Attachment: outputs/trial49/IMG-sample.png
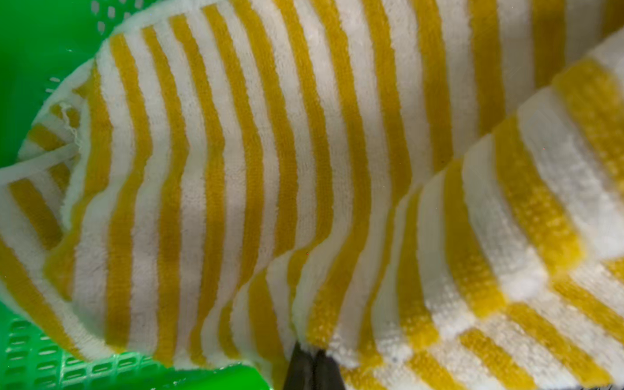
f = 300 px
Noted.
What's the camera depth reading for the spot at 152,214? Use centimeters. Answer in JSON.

{"value_cm": 12.4}

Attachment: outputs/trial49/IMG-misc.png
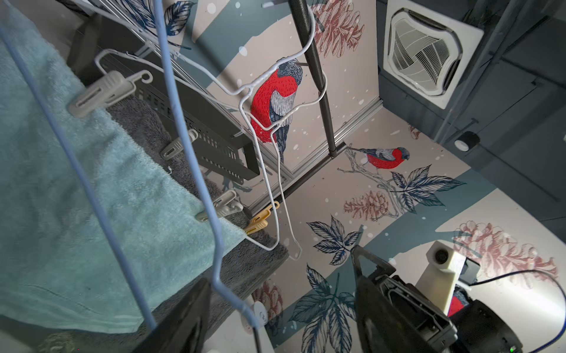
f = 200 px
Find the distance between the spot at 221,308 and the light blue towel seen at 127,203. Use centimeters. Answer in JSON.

{"value_cm": 25.1}

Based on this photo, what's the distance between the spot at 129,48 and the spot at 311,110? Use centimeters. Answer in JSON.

{"value_cm": 56.6}

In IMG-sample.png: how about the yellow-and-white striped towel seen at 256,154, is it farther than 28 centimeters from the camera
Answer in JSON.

{"value": false}

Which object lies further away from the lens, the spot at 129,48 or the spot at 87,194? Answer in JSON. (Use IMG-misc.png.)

{"value": "spot at 129,48"}

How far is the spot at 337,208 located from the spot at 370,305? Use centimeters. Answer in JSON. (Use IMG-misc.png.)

{"value_cm": 79.1}

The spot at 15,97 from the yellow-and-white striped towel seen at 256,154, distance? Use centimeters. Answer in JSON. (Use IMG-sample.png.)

{"value_cm": 12.5}

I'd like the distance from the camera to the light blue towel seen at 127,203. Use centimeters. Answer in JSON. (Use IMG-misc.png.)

{"value_cm": 21.9}

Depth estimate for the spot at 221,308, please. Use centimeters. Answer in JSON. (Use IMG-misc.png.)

{"value_cm": 35.9}

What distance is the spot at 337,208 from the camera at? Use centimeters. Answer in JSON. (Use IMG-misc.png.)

{"value_cm": 84.0}

